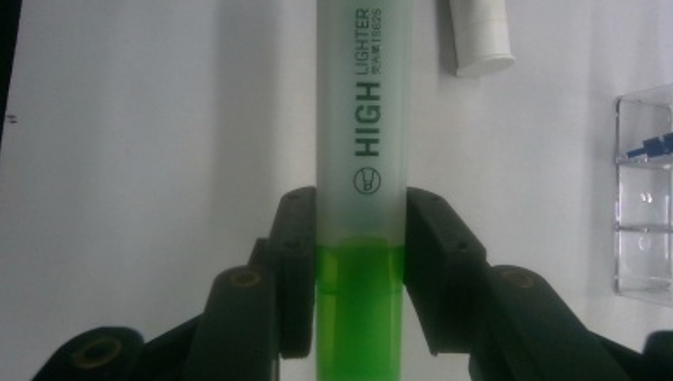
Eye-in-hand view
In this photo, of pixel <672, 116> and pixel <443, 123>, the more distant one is pixel <672, 116>.
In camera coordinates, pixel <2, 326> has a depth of 0.12 m.
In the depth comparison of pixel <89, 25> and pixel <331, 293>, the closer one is pixel <331, 293>.
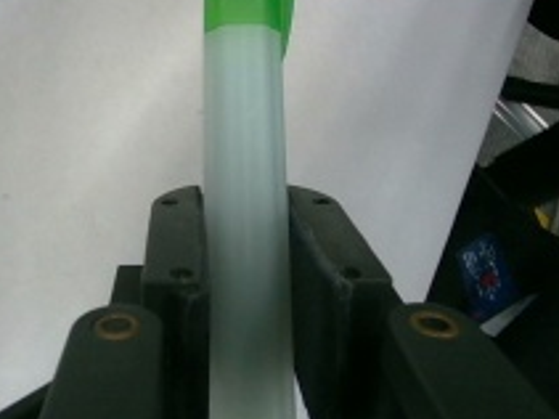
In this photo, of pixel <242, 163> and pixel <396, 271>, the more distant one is pixel <396, 271>.
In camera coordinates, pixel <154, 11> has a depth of 0.19 m.
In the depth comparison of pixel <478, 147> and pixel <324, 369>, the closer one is pixel <324, 369>.
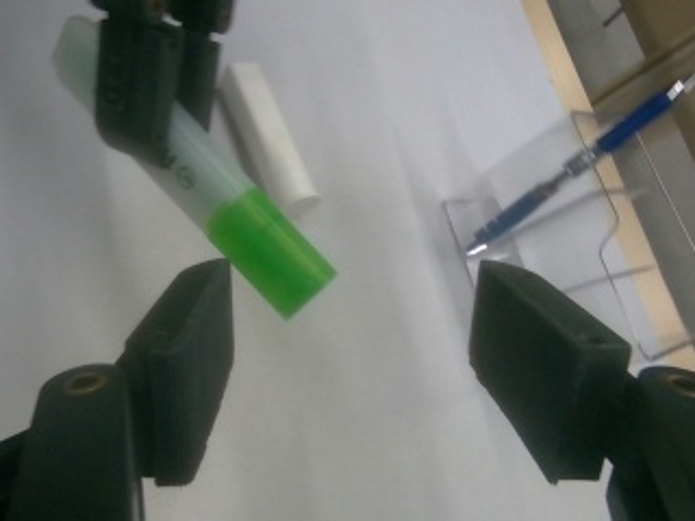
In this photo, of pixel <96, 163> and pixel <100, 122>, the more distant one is pixel <96, 163>.
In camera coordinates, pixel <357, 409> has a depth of 0.24 m.
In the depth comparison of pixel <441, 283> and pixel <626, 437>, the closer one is pixel <626, 437>.
